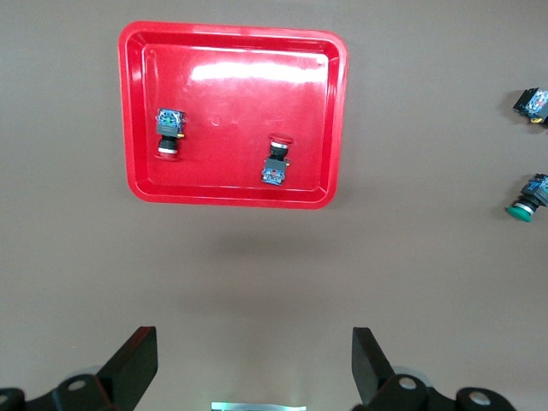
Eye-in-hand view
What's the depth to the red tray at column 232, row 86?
51.4cm
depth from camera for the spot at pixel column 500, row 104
52.6cm
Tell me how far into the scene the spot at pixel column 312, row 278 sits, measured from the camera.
60.0cm
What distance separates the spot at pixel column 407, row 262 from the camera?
59.4cm
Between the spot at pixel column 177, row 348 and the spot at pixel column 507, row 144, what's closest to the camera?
the spot at pixel column 507, row 144
